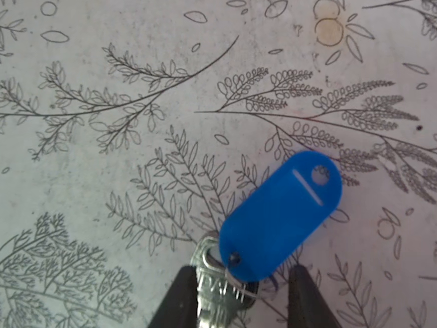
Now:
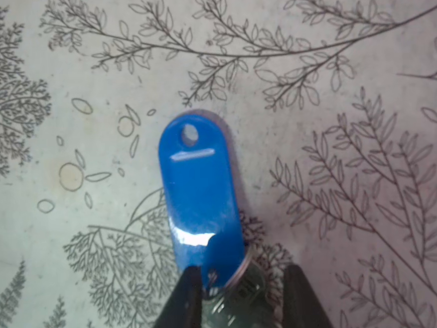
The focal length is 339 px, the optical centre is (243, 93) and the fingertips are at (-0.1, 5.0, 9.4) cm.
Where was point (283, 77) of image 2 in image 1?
[112, 125]
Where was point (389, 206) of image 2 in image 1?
[200, 217]
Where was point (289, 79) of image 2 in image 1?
[116, 126]
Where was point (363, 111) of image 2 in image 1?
[174, 143]
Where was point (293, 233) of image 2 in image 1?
[129, 255]
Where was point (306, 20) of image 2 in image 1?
[125, 80]
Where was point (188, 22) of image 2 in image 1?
[35, 92]
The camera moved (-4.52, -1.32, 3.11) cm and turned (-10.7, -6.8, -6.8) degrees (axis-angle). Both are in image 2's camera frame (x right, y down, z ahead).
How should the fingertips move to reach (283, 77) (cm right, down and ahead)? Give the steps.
Same point in image 1: (112, 125)
Lens distortion: small
Without the rotation = (112, 125) rotated by (10.7, 6.8, 6.8) degrees = (157, 49)
Disparity in x = 157 - 283 = -126 px
Pixels from centre = 157 - 243 = -86 px
Depth = (focal length * move right - pixels from centre * move ahead) / disparity = (339 * (-4.52) - (-86) * 3.11) / (-126) = (-1532.28 - (-267.46)) / (-126) = -1264.82 / (-126) = 10.0 cm
Right of the camera = (x - centre x) * depth / focal length = (283 - 243) * 10.0 / 339 = 1.2 cm
Down from the camera = (y - centre y) * depth / focal length = (77 - 93) * 10.0 / 339 = -0.5 cm
Offset = (right, down, depth) - fingertips = (1.2, -0.5, 10.0) - (-0.1, 5.0, 9.4) = (1.3, -5.5, 0.6) cm
Between the fingers? no
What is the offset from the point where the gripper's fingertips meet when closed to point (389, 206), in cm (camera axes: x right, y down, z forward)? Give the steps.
Same point in image 1: (200, 217)
Lens distortion: small
Without the rotation = (200, 217) rotated by (10.7, 6.8, 6.8) degrees = (232, 145)
Disparity in x = 232 - 389 = -157 px
Pixels from centre = 232 - 243 = -11 px
Depth = (focal length * move right - pixels from centre * move ahead) / disparity = (339 * (-4.52) - (-11) * 3.11) / (-157) = (-1532.28 - (-34.21)) / (-157) = -1498.07 / (-157) = 9.5 cm
Right of the camera ≈ 4.1 cm
Down from the camera ≈ 3.0 cm
Offset = (right, down, depth) - fingertips = (4.1, 3.0, 9.5) - (-0.1, 5.0, 9.4) = (4.2, -2.0, 0.1) cm
Between the fingers? maybe
